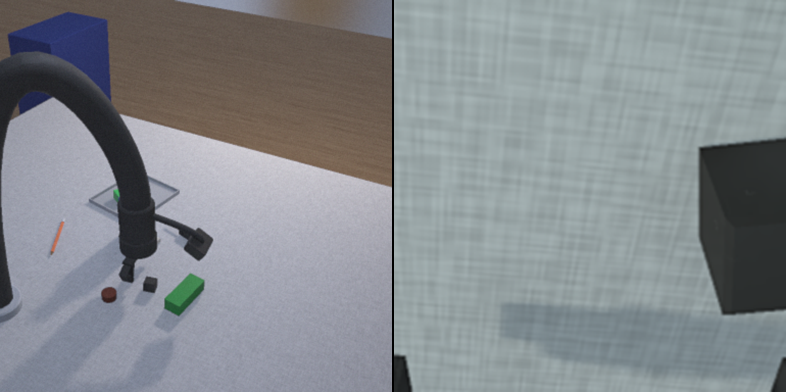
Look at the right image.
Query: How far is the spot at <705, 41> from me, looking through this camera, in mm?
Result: about 109 millimeters
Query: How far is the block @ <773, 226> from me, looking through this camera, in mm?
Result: about 104 millimeters
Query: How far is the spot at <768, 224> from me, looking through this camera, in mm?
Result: about 104 millimeters
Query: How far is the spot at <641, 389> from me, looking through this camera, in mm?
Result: about 172 millimeters
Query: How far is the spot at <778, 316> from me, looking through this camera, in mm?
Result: about 156 millimeters
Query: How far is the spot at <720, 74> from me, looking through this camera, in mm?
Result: about 113 millimeters
